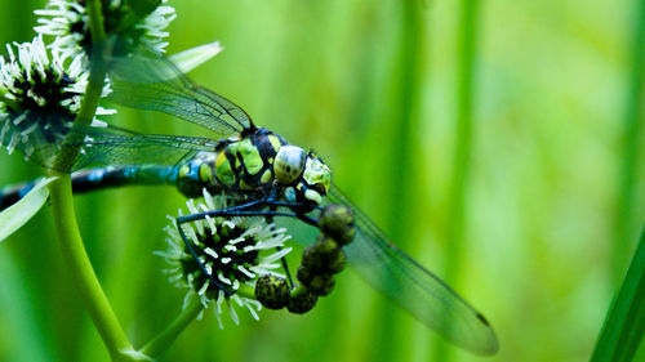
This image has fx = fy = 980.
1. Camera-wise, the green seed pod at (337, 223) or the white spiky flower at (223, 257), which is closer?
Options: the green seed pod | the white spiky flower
the green seed pod
